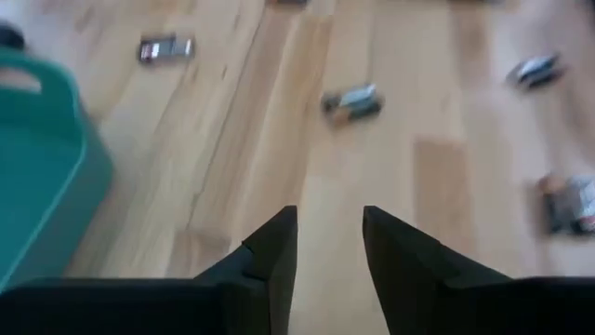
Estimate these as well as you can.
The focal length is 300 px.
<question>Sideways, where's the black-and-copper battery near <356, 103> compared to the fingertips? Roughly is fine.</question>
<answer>right by 0.04 m</answer>
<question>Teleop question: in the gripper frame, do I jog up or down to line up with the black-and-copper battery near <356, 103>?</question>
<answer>up</answer>
